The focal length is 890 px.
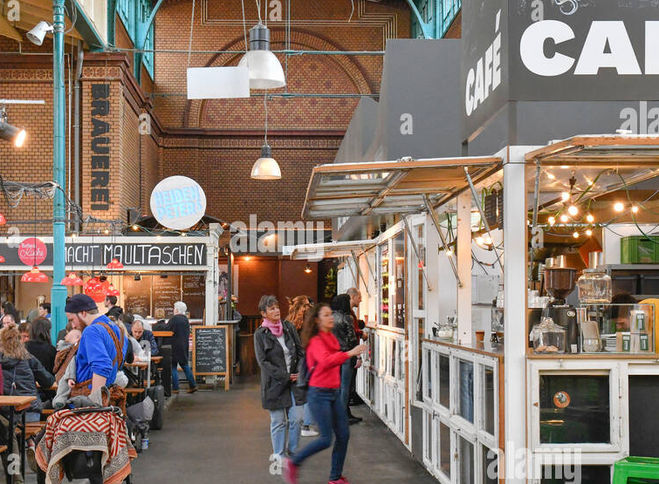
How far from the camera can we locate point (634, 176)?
7855 millimetres

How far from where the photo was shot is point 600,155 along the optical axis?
18.0 ft

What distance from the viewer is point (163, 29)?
26.9 meters

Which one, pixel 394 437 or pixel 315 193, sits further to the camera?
pixel 394 437

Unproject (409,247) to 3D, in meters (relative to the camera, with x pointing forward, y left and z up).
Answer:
(9.58, -0.85, -0.06)

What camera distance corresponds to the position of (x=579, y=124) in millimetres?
9126

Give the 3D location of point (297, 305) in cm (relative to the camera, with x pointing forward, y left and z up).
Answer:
(1050, 38, -75)

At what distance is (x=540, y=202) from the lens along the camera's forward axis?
9.72m

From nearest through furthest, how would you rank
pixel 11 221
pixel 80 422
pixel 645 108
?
pixel 80 422, pixel 645 108, pixel 11 221

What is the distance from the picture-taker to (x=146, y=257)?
61.2 feet

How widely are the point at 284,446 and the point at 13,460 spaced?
274 cm

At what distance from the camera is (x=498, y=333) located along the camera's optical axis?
251 inches

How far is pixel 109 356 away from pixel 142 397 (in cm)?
349

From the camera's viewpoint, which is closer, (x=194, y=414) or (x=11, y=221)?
(x=194, y=414)

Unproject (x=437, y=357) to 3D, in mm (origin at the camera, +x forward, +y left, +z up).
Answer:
(7769, -933, -999)

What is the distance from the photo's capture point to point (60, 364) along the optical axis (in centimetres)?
867

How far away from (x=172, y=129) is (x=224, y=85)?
609 inches

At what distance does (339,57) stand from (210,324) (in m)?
11.9

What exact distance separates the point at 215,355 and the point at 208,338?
362 mm

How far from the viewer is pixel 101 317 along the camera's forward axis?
23.4ft

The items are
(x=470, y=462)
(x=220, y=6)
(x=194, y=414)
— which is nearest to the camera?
(x=470, y=462)

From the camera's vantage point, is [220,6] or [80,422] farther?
[220,6]

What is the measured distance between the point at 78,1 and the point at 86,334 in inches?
511
